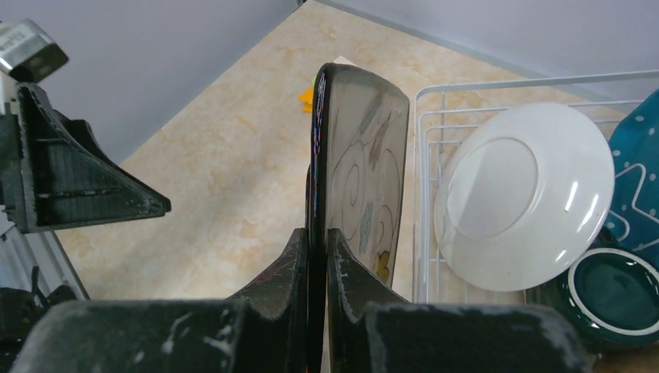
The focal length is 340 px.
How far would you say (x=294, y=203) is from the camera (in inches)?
20.09

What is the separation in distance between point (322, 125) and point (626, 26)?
1.624ft

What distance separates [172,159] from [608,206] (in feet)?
2.047

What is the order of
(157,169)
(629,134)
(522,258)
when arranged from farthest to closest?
(157,169), (629,134), (522,258)

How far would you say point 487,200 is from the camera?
13.02 inches

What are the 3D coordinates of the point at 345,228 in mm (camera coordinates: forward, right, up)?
(150, 7, -18)

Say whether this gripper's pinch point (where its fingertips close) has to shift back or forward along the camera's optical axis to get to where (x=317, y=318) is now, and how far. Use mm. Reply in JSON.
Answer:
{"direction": "back", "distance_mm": 30}

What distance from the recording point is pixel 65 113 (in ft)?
1.930

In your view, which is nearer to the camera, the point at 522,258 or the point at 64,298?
the point at 522,258

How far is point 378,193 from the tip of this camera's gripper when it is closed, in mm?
58

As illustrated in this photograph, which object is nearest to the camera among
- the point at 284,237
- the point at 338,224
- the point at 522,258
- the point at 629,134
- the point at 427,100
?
the point at 338,224

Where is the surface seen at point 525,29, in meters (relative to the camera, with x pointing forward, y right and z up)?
(0.493, 0.291, 0.237)

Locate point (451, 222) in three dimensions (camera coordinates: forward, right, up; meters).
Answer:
(0.367, 0.133, -0.037)

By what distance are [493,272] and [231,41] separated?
2.284 ft

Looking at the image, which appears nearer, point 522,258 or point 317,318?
point 317,318

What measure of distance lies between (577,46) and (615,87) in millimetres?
78

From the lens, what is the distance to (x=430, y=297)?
403 millimetres

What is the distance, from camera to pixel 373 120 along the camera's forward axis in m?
0.174

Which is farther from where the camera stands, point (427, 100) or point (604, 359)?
point (427, 100)

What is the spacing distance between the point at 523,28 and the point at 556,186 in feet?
1.108

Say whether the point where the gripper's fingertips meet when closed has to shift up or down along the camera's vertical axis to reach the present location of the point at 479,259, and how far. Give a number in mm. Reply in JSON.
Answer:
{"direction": "down", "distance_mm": 48}

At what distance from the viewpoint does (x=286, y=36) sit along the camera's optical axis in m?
0.712

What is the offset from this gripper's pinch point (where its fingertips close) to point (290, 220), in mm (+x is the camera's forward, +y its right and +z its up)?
(350, -55, -26)

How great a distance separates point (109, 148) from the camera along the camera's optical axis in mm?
672

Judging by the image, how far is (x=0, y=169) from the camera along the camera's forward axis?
0.735ft

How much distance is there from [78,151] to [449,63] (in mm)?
540

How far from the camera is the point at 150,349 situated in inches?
1.22
